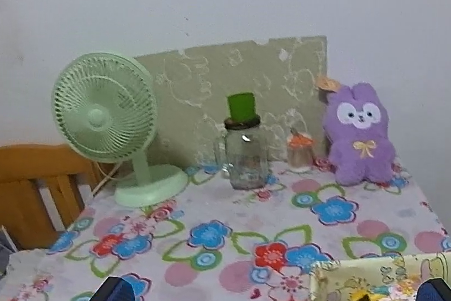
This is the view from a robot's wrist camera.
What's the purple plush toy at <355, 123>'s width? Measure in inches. about 4.7 in
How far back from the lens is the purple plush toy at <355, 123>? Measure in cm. about 65.4 cm
